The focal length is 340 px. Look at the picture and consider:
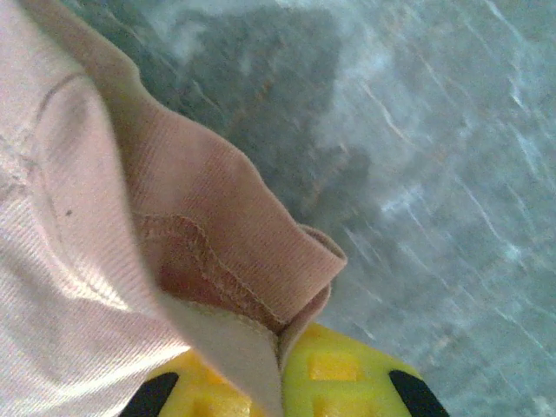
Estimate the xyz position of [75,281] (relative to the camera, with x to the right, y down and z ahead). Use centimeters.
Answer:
(-5.1, 1.9, 8.4)

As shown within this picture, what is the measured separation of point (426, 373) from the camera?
110 mm

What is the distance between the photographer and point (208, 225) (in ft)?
0.276

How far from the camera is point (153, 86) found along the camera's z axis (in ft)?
0.246

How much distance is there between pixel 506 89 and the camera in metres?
0.077

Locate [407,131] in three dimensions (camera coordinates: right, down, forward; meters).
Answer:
(0.030, -0.018, 0.080)

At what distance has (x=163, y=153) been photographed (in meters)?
0.077

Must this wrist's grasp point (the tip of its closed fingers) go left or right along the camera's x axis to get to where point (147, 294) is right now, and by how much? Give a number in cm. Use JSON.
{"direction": "left", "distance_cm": 3.0}

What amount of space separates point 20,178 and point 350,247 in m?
0.081

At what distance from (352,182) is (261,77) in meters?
0.033

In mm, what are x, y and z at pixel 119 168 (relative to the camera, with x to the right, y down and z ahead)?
(-34, -8, 71)

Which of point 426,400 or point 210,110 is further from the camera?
point 210,110

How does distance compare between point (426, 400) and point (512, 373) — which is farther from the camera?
point (512, 373)

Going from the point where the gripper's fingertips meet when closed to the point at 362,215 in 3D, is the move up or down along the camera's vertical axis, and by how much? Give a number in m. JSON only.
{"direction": "up", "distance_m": 0.033}

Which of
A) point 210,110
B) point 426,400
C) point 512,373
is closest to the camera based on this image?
point 426,400

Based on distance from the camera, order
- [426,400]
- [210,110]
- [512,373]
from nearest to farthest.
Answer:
[426,400] → [210,110] → [512,373]

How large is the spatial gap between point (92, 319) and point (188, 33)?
7.6 cm

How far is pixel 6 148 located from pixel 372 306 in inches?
3.91

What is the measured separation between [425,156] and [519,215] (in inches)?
1.28

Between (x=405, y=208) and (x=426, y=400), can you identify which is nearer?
(x=426, y=400)

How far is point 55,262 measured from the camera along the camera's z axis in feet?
0.273

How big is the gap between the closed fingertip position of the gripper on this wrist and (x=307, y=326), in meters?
0.013

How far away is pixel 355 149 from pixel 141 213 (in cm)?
5.3

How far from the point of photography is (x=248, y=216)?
0.271ft

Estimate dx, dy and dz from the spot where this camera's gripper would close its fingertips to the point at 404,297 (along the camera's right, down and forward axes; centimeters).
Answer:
(3.5, -0.8, 0.5)

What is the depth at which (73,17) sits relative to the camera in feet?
0.223

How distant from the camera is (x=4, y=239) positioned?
0.266 ft
